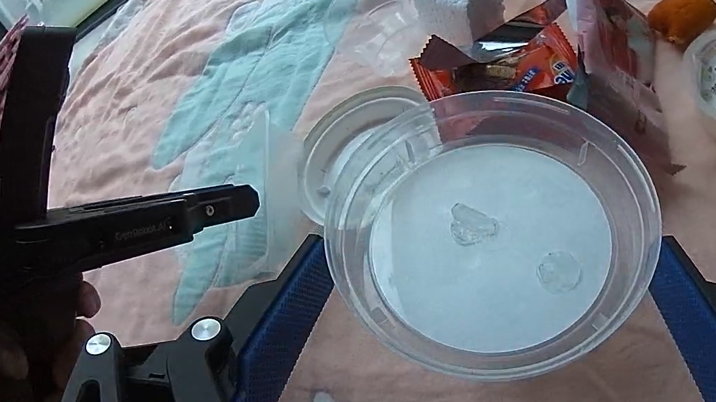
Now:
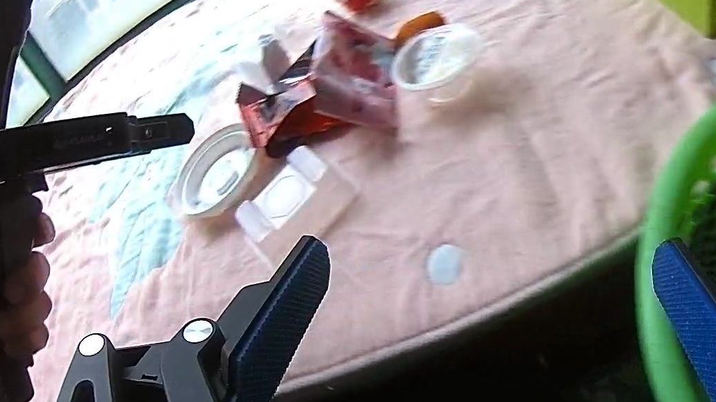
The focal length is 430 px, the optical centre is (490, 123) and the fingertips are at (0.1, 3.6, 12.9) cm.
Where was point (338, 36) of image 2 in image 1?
out of view
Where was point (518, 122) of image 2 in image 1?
out of view
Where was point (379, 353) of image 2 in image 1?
out of view
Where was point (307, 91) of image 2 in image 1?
[549, 76]
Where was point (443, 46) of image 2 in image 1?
out of view
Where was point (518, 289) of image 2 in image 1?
out of view
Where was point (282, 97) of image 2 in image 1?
[495, 71]
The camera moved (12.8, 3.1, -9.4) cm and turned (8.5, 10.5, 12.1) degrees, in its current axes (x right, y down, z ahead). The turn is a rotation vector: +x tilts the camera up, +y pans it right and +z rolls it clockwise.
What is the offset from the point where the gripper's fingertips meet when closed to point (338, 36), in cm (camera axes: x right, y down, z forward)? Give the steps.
In image 1: out of view, so can't triangulate
Estimated depth ~ 33.1 cm
Right of the camera ~ -12.5 cm
Down from the camera ~ -7.2 cm
Offset = (right, down, depth) - fingertips = (-12.5, -7.2, 33.1) - (0.1, 3.6, 12.9) = (-12.6, -10.8, 20.2) cm
Between the fingers? no
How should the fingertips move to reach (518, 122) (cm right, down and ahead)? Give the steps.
In image 1: out of view, so can't triangulate
Estimated depth ~ 29.1 cm
Right of the camera = (x - centre x) * depth / focal length = (518 - 490) * 29.1 / 430 = 1.9 cm
Down from the camera = (y - centre y) * depth / focal length = (122 - 123) * 29.1 / 430 = -0.1 cm
Offset = (right, down, depth) - fingertips = (1.9, -0.1, 29.1) - (0.1, 3.6, 12.9) = (1.8, -3.7, 16.2) cm
Between the fingers? no
